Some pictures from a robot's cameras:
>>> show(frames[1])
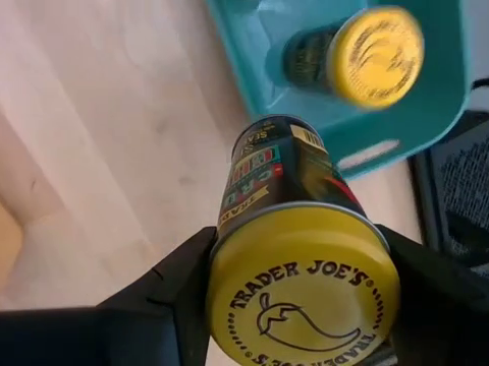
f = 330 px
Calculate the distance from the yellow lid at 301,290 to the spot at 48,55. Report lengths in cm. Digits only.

25.3

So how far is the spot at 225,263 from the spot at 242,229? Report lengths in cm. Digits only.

0.9

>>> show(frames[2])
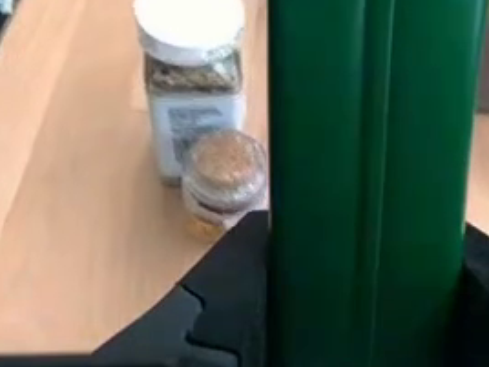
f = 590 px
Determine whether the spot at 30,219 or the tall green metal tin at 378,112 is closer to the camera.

tall green metal tin at 378,112

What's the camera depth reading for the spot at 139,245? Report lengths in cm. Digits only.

30.3

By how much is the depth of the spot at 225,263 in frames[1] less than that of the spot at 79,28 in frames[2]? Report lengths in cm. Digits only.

30.9

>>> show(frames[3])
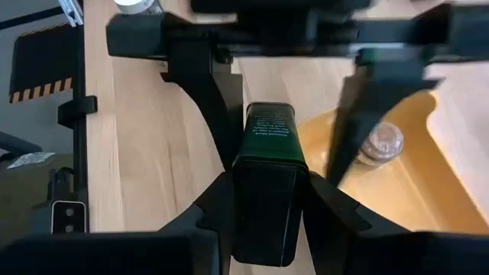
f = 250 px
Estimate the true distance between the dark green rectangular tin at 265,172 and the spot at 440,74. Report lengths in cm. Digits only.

32.8

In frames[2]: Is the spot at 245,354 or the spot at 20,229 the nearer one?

spot at 245,354

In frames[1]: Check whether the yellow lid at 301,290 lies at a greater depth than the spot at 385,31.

No.

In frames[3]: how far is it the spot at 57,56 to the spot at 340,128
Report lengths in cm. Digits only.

183.3

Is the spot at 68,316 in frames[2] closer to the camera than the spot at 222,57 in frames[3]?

No.

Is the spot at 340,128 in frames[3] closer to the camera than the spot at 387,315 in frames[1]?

No.

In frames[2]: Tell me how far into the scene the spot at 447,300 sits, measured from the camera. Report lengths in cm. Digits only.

8.1

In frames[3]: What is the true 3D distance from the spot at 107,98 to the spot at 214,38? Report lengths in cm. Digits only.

29.3

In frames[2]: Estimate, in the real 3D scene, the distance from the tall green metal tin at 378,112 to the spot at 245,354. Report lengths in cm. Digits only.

3.3

